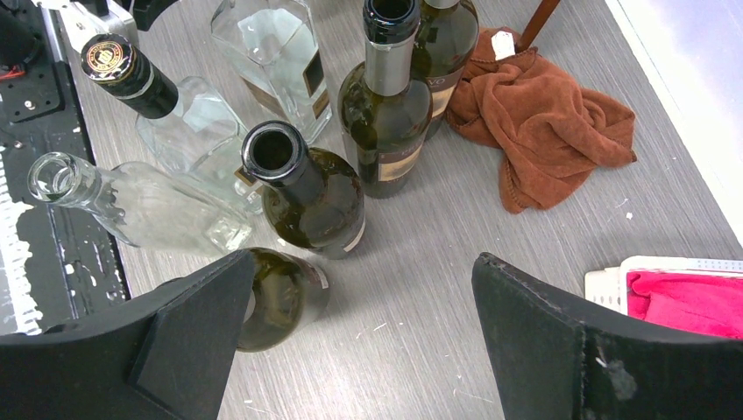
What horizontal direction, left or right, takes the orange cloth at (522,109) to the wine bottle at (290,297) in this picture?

Left

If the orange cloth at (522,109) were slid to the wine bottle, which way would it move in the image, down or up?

Down

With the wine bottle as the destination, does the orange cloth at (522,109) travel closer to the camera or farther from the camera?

Closer

